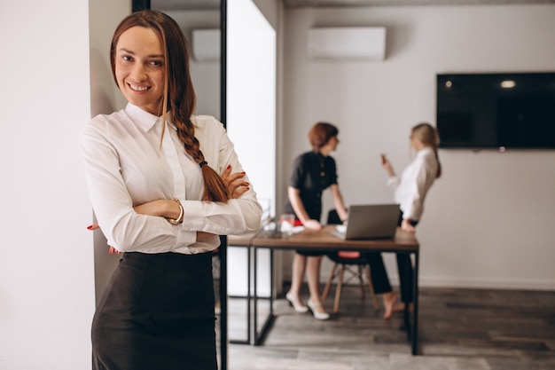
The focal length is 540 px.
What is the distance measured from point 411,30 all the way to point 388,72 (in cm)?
45

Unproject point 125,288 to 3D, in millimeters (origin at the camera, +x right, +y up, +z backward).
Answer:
(-405, -276, -1439)

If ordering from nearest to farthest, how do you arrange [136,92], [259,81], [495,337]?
[136,92] → [495,337] → [259,81]

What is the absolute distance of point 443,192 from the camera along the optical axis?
17.3 ft

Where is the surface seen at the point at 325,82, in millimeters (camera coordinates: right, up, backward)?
(479, 1020, -5359)

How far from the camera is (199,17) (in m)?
2.32

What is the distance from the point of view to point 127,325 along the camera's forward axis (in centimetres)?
143

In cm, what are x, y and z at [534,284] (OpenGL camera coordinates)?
(250, -97, -525)

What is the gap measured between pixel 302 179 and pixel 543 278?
2.76 m

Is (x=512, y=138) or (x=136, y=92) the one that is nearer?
(x=136, y=92)

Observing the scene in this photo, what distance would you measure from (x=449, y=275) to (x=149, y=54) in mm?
4598

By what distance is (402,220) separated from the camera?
4422mm

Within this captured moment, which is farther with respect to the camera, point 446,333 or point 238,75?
point 238,75

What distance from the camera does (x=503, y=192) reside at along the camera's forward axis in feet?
17.2

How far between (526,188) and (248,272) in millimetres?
3060

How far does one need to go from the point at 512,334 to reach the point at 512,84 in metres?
2.41

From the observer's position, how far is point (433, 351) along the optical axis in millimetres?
3609

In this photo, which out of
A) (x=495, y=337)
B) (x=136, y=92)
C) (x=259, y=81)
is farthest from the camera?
(x=259, y=81)

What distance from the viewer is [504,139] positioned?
16.9 feet

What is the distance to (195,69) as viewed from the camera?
2330 mm

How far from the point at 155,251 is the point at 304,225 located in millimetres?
2681

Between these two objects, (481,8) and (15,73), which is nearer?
(15,73)

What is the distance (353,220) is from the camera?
3.43 meters
